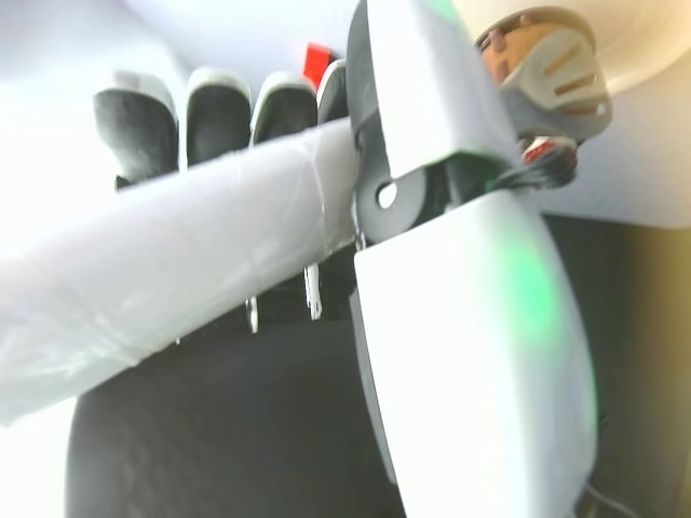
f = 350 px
The estimated depth of the spot at pixel (240, 29) from the camera is 0.23 meters.
Straight-line distance, the spot at pixel (240, 29) to the spot at pixel (287, 39): 0.03 meters.
The distance from the camera to the spot at pixel (633, 229) exceeds that to the spot at pixel (314, 65) by 0.25 meters.
The estimated depth of the spot at pixel (152, 66) from the camera is 0.26 meters.
